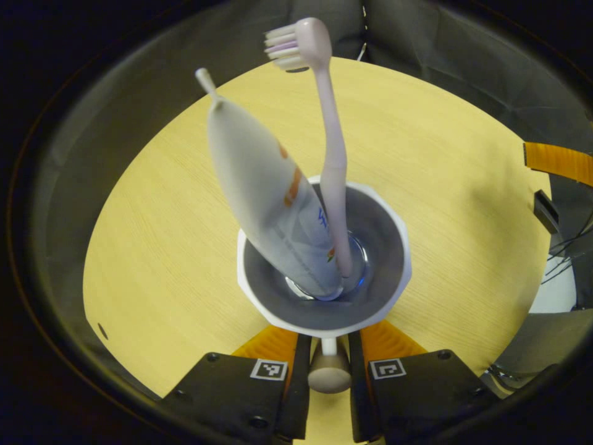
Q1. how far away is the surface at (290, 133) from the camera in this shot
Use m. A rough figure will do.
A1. 0.28

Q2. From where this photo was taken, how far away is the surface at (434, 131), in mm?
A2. 239

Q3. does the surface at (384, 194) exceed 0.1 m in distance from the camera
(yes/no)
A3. Yes

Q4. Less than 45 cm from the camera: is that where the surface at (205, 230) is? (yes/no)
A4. Yes

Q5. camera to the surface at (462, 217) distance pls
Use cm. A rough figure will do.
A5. 20

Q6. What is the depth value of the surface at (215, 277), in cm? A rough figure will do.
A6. 24

